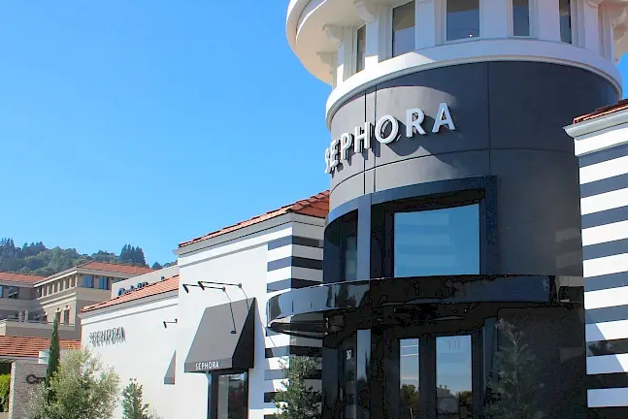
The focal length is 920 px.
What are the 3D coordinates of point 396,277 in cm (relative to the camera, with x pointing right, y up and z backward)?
(158, -131, -1747)

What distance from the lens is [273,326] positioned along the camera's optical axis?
67.9ft

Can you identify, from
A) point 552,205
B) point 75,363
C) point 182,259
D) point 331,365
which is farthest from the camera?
point 75,363

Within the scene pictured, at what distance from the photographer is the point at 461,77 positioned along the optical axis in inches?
742

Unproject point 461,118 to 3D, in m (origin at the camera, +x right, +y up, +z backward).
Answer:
(3.01, 1.85, -18.60)

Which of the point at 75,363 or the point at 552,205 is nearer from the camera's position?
the point at 552,205

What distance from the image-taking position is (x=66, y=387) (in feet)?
106

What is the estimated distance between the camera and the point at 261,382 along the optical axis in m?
22.7

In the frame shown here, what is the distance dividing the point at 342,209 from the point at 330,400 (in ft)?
14.5

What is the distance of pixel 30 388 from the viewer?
40732 mm

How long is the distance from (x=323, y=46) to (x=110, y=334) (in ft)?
55.9

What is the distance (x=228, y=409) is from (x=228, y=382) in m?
0.70

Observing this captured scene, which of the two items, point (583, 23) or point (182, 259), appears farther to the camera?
point (182, 259)

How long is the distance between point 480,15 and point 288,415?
31.6ft

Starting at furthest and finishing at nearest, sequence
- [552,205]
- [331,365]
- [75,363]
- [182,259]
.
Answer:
[75,363]
[182,259]
[331,365]
[552,205]

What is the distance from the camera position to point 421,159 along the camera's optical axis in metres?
18.9

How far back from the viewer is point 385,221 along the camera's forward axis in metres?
19.6

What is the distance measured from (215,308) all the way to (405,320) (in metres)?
7.81

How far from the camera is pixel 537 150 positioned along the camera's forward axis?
18.0m

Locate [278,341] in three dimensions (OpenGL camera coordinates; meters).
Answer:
(-0.87, -3.23, -22.36)

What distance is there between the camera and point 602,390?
14993mm

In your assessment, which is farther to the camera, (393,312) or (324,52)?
(324,52)

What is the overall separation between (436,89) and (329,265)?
5.27m
